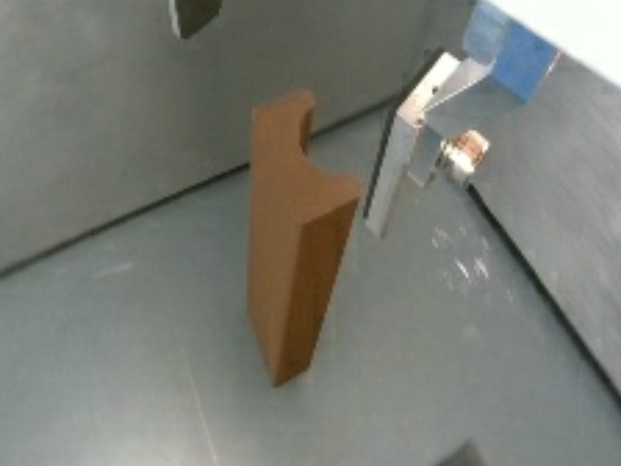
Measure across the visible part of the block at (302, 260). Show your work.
Physical span ≈ 15.1 cm
Edges: (300, 373), (306, 93)
Span in the image = √((306 - 300)² + (373 - 93)²) = 280 px
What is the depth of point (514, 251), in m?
0.337
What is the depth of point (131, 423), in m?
0.270
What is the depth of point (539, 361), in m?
0.298
